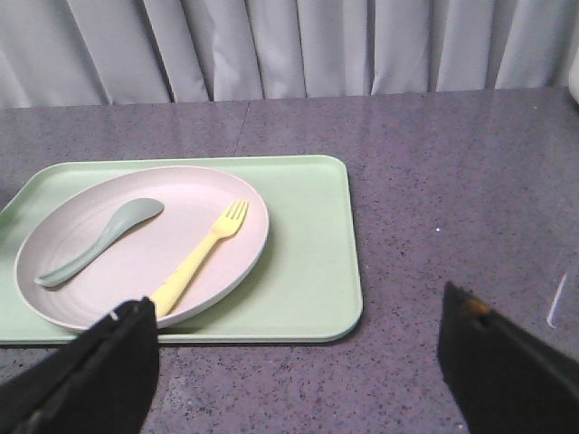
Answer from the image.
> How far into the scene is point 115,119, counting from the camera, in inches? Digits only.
26.8
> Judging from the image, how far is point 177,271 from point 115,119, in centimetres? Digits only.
37.6
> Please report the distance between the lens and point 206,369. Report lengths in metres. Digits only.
0.329
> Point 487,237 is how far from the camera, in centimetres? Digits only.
42.4
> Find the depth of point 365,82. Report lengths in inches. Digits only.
27.6
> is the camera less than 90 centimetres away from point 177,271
yes
